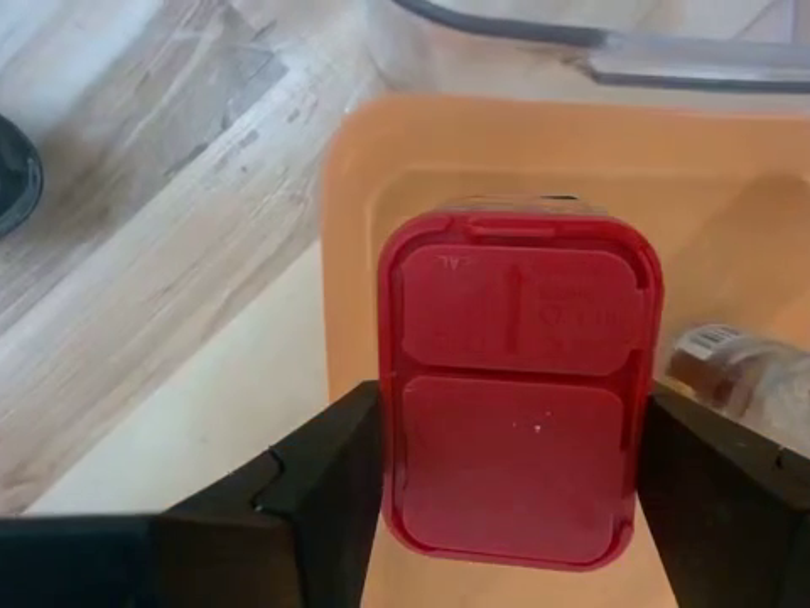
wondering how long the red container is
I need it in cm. 6.5 centimeters
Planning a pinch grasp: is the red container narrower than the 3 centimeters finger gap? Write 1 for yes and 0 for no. 0
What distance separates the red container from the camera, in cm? 9.3 centimeters
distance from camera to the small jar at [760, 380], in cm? 15.6 centimeters
